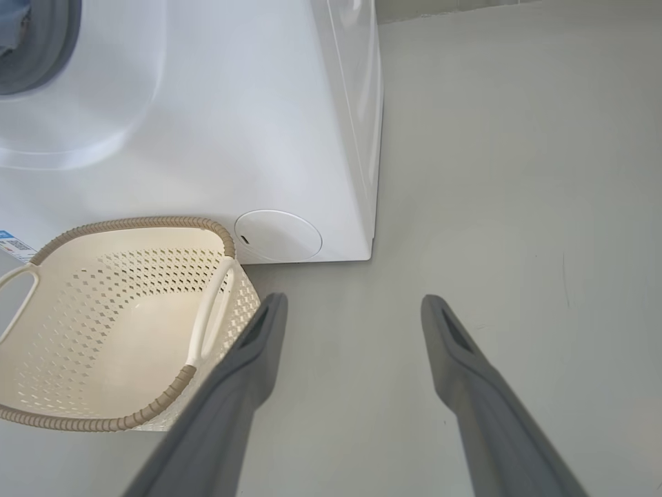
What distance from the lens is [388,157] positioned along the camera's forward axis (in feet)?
1.84

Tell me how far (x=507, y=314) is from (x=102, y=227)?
1.642ft

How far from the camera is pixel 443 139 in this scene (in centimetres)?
55.6

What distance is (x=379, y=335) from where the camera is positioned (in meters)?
0.40

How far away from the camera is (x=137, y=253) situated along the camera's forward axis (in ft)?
1.50

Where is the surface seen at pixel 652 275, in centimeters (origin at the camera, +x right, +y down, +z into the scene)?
(36.8, 3.1, 36.0)

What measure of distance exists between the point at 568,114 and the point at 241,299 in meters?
0.57

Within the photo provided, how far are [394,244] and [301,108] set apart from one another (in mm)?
254

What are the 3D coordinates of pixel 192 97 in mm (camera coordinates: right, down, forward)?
(-109, -119, 266)

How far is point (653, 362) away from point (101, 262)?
0.67 meters

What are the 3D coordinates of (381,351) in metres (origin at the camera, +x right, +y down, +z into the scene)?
(0.060, 0.120, 0.391)

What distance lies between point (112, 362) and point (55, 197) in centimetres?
23.7

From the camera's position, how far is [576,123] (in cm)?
50.5

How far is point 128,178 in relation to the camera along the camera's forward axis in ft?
1.18

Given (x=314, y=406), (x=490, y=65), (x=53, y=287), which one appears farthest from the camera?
(x=490, y=65)

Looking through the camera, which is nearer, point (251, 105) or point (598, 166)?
point (251, 105)

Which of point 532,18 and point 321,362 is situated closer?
point 321,362

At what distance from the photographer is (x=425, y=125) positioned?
1.916ft

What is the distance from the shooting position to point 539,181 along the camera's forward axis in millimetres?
465

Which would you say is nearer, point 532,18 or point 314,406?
point 314,406

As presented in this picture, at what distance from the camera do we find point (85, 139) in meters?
0.34

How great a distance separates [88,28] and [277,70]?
0.15m

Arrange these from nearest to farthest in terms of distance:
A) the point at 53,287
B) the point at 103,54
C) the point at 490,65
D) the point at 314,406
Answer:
the point at 103,54 < the point at 314,406 < the point at 53,287 < the point at 490,65
